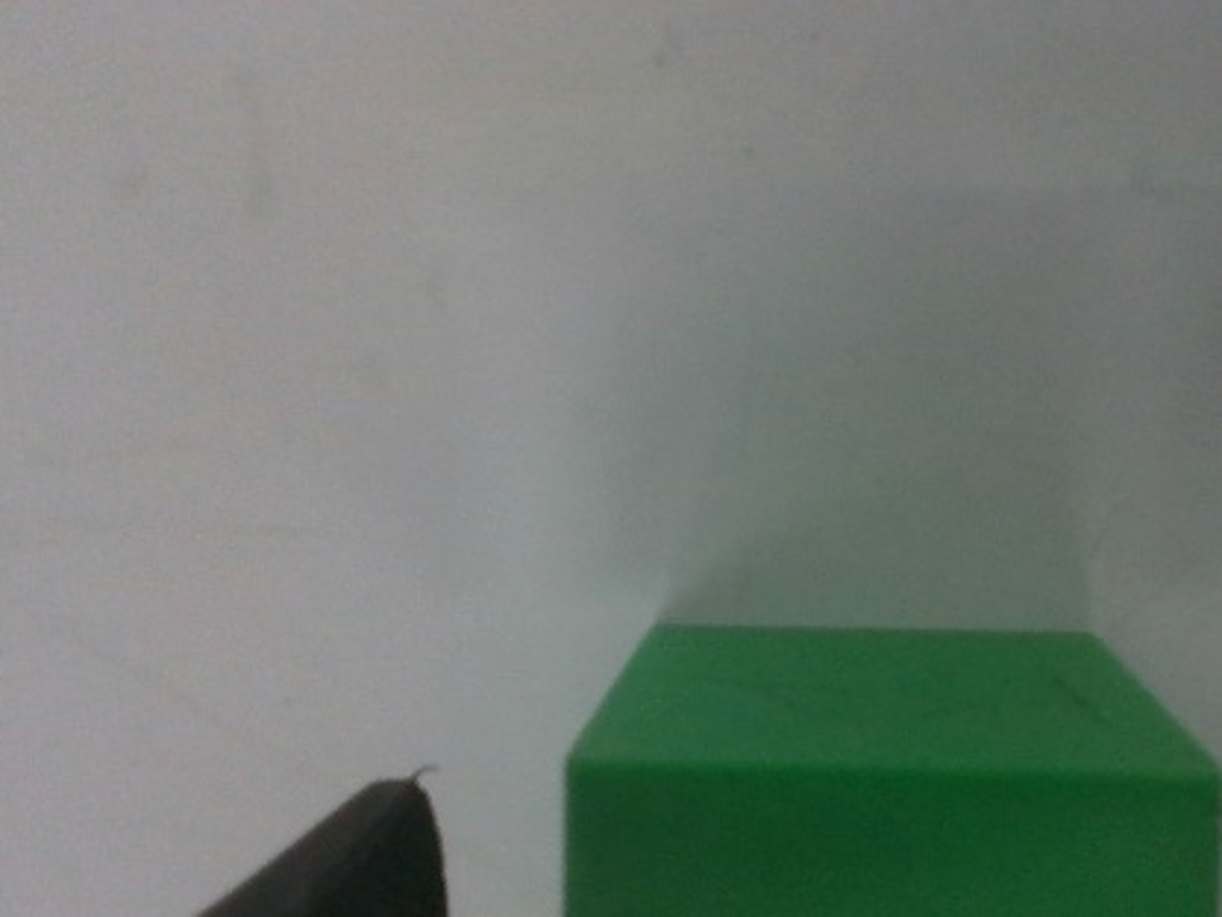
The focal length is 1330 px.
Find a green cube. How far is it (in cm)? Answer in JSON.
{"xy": [891, 856], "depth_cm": 10.9}
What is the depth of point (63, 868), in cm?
16.2
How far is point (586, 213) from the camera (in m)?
0.156
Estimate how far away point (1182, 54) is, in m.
0.156
